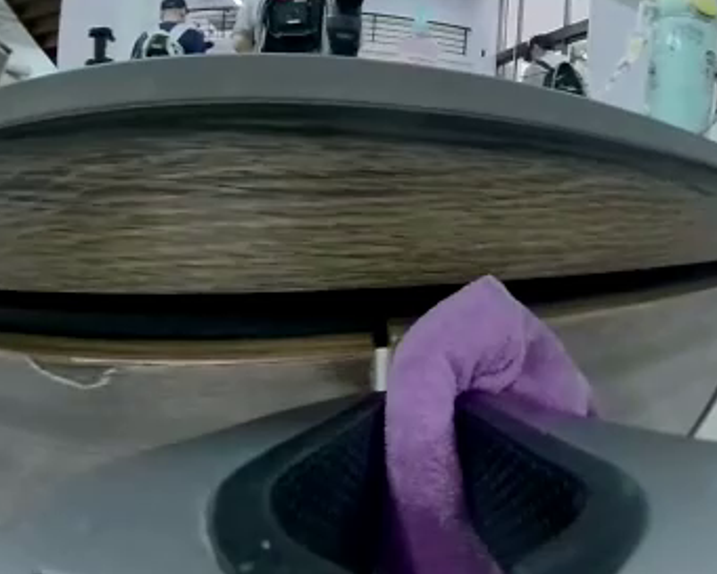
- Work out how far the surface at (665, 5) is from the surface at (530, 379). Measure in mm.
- 388 millimetres
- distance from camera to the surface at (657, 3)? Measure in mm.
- 154 millimetres
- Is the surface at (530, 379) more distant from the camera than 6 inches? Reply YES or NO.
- NO
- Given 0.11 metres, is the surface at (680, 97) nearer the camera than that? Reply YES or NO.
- NO
